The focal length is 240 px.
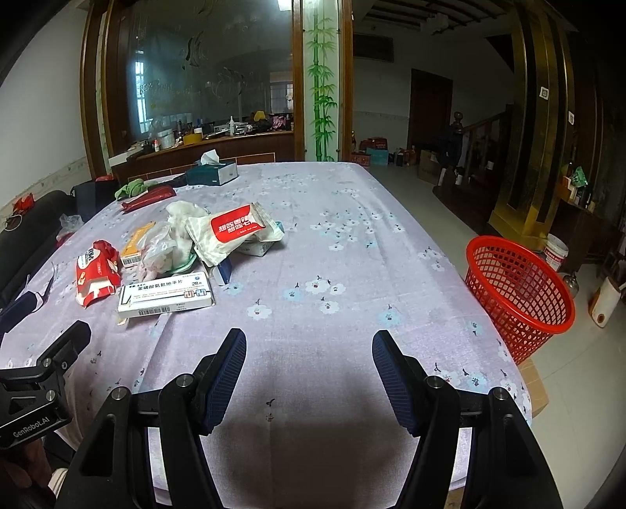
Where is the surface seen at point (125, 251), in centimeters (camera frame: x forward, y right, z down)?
(30.9, -30.0, -3.0)

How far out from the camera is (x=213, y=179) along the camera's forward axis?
2.004 ft

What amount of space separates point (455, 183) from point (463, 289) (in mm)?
3278

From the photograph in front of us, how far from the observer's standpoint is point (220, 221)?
0.896 feet

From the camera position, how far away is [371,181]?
2.025ft

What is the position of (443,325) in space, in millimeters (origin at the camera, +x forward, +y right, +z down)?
(210, 135, 56)

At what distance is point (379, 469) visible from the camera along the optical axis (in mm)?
112

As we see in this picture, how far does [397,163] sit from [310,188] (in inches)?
166.33

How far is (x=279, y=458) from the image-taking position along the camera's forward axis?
122mm

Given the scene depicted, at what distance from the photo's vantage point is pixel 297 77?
90.9 cm

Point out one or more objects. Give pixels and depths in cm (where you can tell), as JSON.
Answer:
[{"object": "large tabletop", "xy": [352, 243], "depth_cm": 34.8}, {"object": "red mesh basket", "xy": [520, 290]}]

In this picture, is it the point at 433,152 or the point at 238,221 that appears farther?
the point at 433,152

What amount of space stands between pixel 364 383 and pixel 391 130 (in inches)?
194.42

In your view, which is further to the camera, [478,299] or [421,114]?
[421,114]

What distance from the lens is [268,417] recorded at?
14.9 centimetres

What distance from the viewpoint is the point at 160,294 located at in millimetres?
230

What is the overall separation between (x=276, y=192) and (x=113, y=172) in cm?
138.3

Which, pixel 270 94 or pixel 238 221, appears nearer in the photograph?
pixel 238 221
